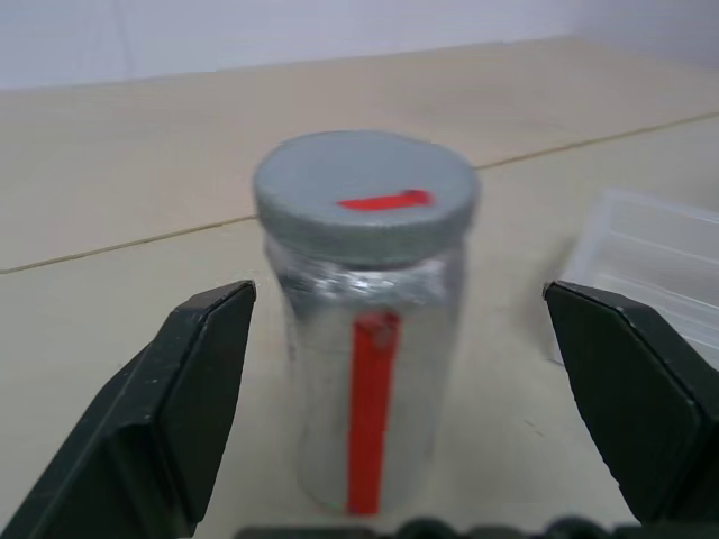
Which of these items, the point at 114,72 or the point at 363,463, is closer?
the point at 363,463

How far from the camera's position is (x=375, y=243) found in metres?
0.080

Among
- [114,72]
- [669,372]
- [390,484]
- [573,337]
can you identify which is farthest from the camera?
[114,72]

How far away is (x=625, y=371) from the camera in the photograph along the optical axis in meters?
0.073

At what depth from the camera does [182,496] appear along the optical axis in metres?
0.066

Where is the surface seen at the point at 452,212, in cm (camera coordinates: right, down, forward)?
(1.8, -1.1, 8.6)

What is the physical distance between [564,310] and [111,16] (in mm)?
566

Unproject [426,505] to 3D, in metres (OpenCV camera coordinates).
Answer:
(0.021, 0.076, 0.142)

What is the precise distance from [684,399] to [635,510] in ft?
0.075

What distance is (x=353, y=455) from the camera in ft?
0.392

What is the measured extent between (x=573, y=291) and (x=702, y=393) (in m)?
0.034

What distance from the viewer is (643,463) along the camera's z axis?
0.227ft

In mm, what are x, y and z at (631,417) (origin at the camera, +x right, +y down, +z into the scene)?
(44, 24, 71)

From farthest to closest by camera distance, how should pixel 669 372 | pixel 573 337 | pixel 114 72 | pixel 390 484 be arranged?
pixel 114 72 > pixel 390 484 > pixel 573 337 > pixel 669 372

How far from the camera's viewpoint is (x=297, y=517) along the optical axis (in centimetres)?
13.6

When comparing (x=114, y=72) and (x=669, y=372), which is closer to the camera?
(x=669, y=372)

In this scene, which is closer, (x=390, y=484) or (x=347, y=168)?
(x=347, y=168)

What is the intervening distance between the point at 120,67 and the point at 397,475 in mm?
552

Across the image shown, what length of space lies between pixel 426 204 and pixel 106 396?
6.1cm

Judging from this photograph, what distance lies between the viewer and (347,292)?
0.086 meters

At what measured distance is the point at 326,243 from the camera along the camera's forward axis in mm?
81

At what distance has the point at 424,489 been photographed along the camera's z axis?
0.146 m
